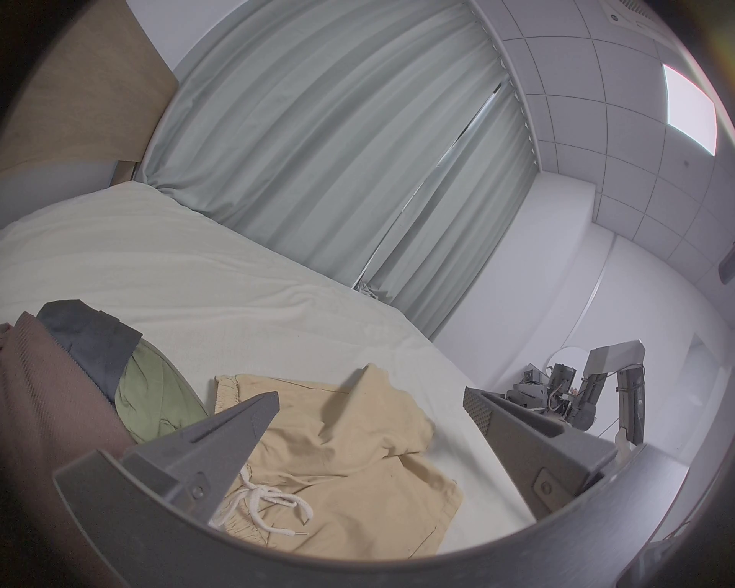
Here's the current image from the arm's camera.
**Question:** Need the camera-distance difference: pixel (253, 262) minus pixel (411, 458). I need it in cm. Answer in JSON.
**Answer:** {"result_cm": 39.3}

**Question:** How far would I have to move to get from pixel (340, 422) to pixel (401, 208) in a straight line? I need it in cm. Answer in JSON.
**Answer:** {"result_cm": 130.9}

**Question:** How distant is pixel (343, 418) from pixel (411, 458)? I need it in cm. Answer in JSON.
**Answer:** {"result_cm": 18.2}

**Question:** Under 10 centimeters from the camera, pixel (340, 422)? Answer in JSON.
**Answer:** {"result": false}

